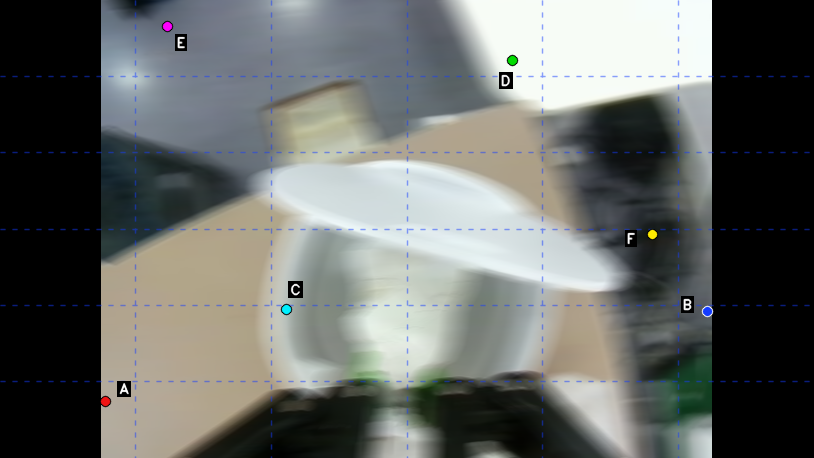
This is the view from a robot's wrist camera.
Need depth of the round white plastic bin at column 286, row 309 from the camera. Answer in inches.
7.0

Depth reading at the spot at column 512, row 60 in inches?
13.3

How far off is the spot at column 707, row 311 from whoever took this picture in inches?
44.8

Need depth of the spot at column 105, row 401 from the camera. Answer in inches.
11.7

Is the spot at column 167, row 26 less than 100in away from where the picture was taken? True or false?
true

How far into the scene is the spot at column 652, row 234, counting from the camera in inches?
46.3

